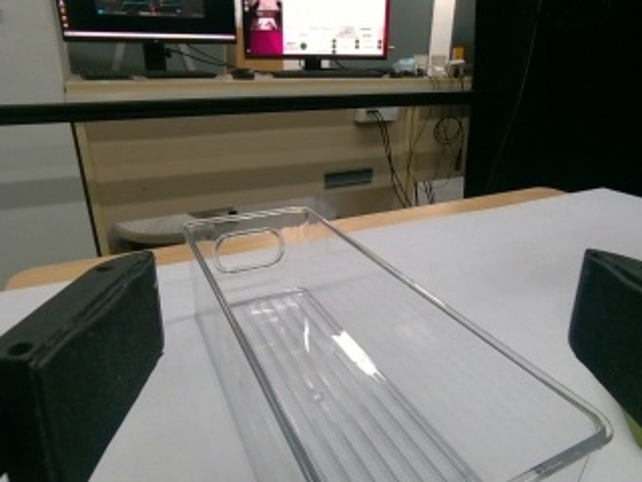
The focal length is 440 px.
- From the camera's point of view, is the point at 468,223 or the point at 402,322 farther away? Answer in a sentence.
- The point at 468,223 is further away.
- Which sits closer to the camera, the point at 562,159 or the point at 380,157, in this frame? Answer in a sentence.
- It's the point at 562,159.
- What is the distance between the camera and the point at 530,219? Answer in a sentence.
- The point at 530,219 sits about 54.4 cm away.
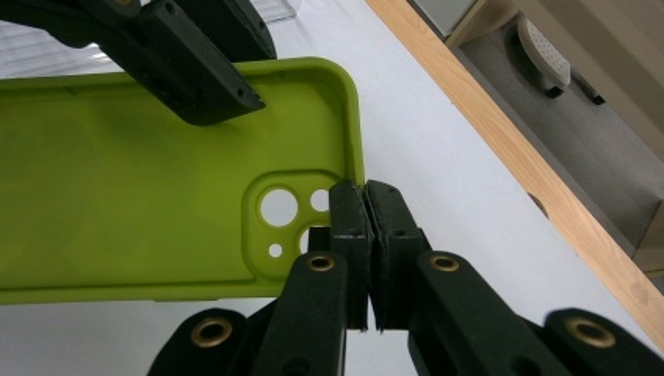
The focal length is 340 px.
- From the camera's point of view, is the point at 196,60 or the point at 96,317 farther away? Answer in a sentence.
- The point at 96,317 is further away.
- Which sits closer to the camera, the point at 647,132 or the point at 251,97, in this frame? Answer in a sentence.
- It's the point at 251,97.
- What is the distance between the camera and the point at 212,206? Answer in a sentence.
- The point at 212,206 sits about 9.8 cm away.
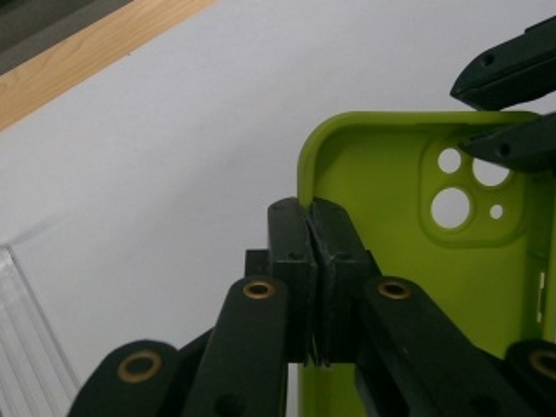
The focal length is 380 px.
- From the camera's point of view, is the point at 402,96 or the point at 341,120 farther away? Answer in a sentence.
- The point at 402,96 is further away.
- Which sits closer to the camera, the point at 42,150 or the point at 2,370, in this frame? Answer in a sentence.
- It's the point at 2,370.
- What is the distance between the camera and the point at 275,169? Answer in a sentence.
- The point at 275,169 sits about 26.7 cm away.
